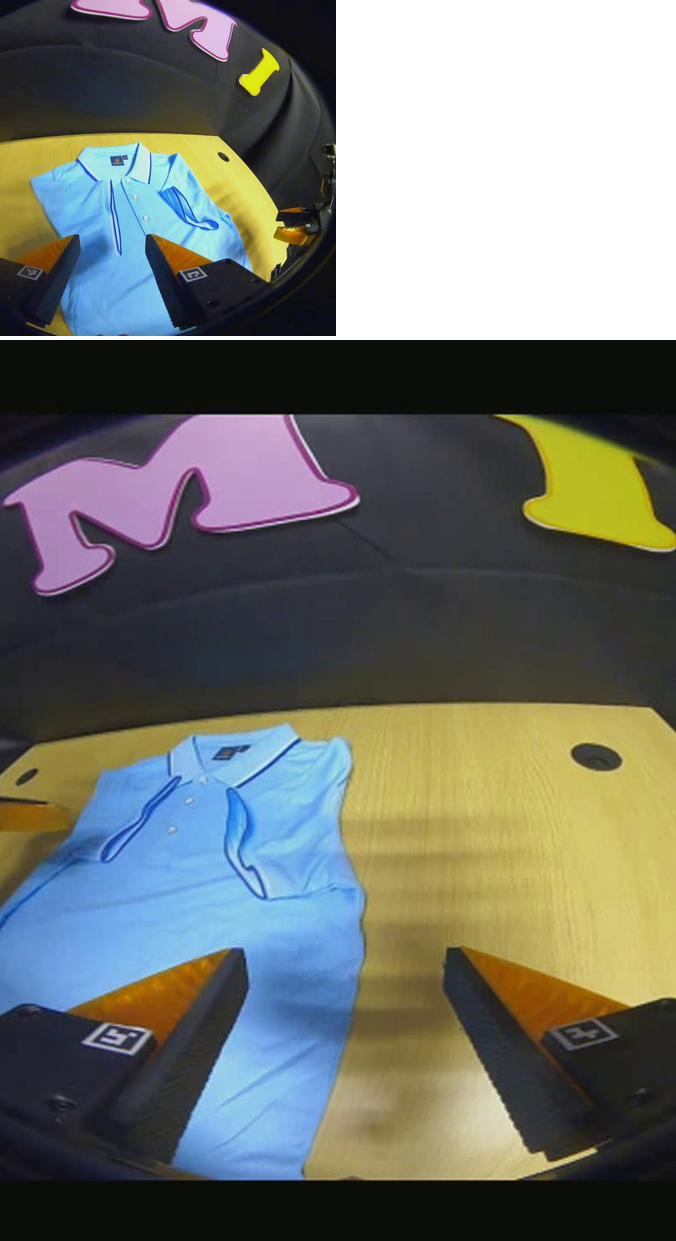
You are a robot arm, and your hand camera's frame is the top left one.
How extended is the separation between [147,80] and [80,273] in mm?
380

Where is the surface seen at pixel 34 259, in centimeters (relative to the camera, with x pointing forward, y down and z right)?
(5.2, 7.3, -8.2)

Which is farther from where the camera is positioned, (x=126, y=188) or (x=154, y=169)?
(x=154, y=169)

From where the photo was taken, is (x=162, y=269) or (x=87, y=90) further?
(x=87, y=90)

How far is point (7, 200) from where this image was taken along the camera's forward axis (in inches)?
5.30

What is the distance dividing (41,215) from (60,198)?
0.047 meters

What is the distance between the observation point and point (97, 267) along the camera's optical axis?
0.468 ft

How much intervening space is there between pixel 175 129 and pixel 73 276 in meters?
0.483

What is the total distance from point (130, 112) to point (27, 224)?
33.0cm

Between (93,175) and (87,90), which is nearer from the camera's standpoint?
(87,90)

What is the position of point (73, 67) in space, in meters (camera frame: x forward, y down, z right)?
(0.148, -0.181, -0.124)

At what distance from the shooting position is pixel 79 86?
19.0cm

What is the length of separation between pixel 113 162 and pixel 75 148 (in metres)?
0.099

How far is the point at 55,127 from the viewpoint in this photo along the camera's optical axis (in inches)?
10.09

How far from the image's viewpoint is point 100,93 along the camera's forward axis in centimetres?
22.9

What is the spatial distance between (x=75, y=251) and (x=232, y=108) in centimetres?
63.5

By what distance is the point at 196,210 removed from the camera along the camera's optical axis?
28.9 cm

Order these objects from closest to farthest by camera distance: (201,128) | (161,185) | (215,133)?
(161,185), (201,128), (215,133)

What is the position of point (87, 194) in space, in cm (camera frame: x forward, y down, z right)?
(22.3, 5.2, -13.4)

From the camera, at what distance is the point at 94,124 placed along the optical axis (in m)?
0.311

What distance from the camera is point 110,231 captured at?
0.630 feet

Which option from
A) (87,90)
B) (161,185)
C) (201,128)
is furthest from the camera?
(201,128)

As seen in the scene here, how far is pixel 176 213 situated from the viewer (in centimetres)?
27.6
